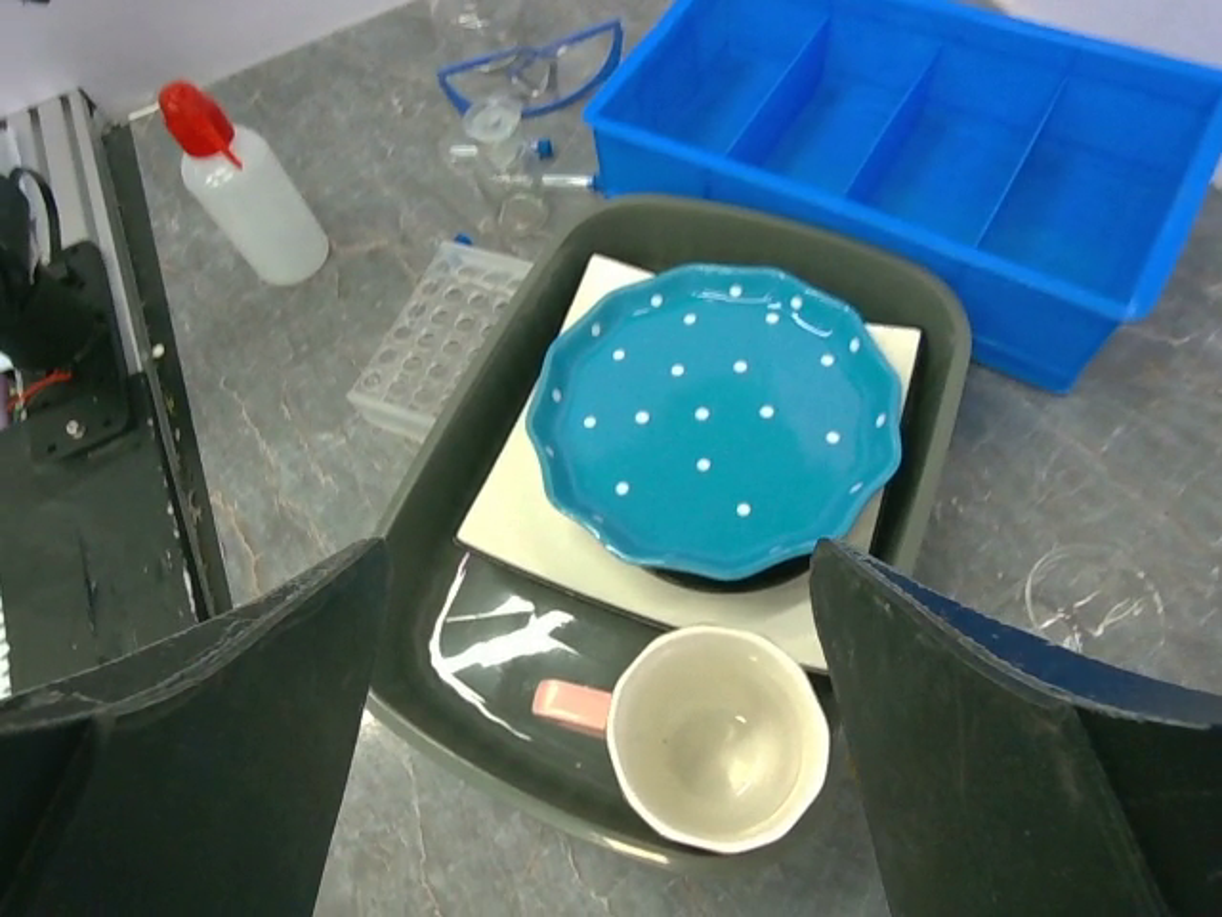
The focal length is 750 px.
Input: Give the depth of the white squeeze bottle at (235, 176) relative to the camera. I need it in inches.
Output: It's roughly 18.6 in from the lens.
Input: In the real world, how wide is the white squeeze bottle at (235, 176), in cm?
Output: That'd be about 5.6 cm.
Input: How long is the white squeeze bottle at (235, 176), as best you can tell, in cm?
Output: About 14.9 cm.
